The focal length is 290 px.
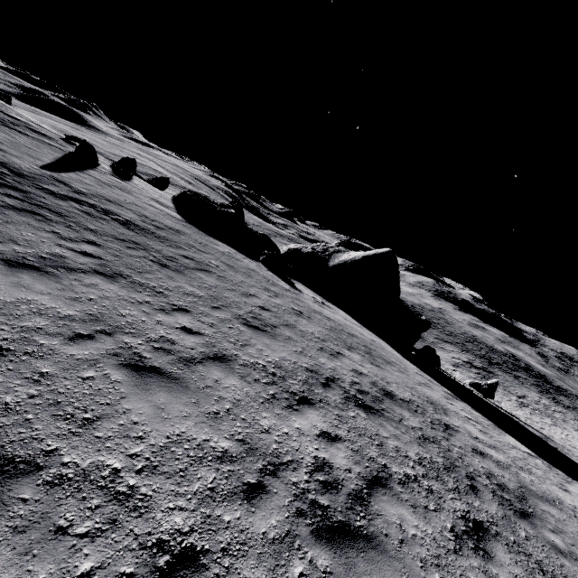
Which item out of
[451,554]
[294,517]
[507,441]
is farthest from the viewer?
[507,441]

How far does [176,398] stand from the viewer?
5.10 metres

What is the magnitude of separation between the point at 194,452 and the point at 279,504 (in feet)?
4.74

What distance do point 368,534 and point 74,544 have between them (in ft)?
12.7

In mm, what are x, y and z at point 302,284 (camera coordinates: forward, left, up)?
(22234, -1007, 313)

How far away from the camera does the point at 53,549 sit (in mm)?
2748

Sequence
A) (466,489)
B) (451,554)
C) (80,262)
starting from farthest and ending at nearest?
(80,262)
(466,489)
(451,554)

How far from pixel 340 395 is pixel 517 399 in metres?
45.6

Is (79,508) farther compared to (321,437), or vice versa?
(321,437)

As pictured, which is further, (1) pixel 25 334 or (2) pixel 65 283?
(2) pixel 65 283

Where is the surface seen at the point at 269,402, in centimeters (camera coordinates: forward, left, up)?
(621, 42, -243)

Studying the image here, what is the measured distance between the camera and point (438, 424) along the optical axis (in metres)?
9.22

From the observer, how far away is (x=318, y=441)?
5.81m

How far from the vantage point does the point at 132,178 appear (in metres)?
23.8

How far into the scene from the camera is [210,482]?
402 centimetres

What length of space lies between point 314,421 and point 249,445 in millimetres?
1925

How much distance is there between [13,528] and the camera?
9.03ft

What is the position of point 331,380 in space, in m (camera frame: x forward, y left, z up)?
(8.46, -1.26, -2.68)

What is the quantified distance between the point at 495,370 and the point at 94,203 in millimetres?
60570

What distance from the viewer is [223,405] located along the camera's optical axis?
5.46 metres

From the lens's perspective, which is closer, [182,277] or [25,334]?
[25,334]

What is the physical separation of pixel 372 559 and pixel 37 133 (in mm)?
29242

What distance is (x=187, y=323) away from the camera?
755 centimetres
